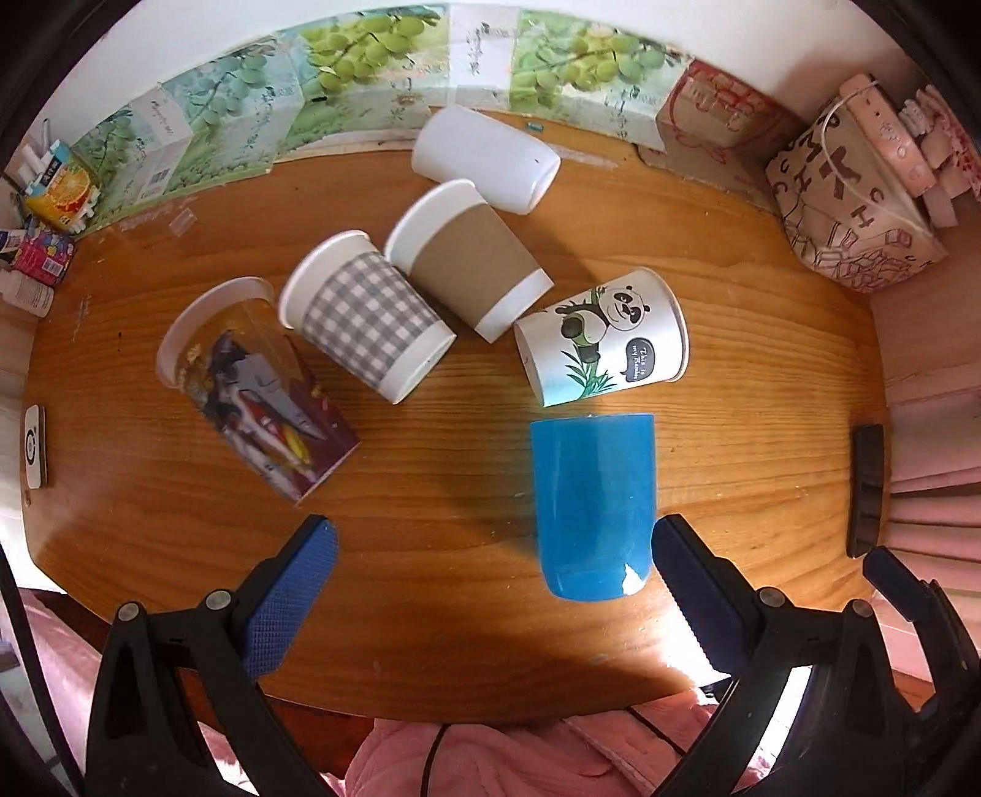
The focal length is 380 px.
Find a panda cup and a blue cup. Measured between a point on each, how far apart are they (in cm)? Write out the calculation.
Panda cup: at (604, 338), depth ≈ 18.3 cm
Blue cup: at (592, 503), depth ≈ 17.8 cm
Difference in the image plane ≈ 8.3 cm
Depth difference = 18.3 - 17.8 = 0.5 cm
Total distance = √(difference in the image plane² + depth difference²) = √(8.3² + 0.5²) = 8.3 cm
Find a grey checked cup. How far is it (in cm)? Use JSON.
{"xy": [365, 316], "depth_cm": 17.4}
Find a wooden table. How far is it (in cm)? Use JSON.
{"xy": [430, 479], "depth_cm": 22.5}
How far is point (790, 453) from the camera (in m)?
0.25
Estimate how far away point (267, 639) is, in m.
0.06
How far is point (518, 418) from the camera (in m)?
0.23
